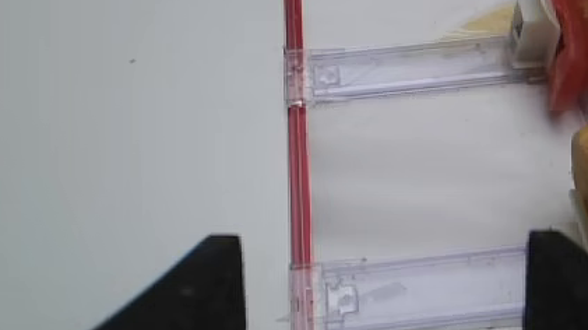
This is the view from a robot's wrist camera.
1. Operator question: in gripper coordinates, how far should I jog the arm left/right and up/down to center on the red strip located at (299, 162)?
Left 1.7 in, down 3.4 in
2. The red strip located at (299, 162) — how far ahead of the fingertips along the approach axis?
~9.4 in
